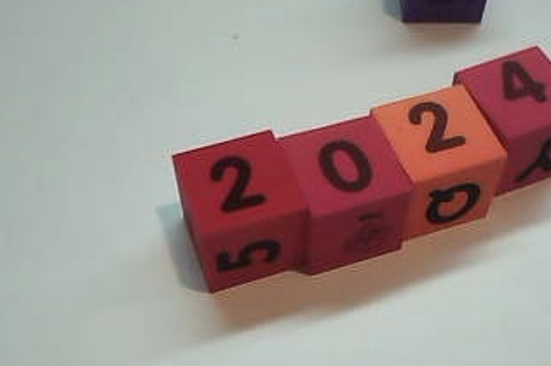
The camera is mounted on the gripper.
Q1. If the red block located at (351, 178) and the orange block located at (445, 143) got mixed up and traded places, where would the orange block located at (445, 143) sit relative to the red block located at (351, 178) afterward, left or right?
A1. left

Q2. Which way, left or right, would the orange block located at (445, 143) travel in the picture if someone kicked it straight at the red block located at (351, 178)?
A2. left

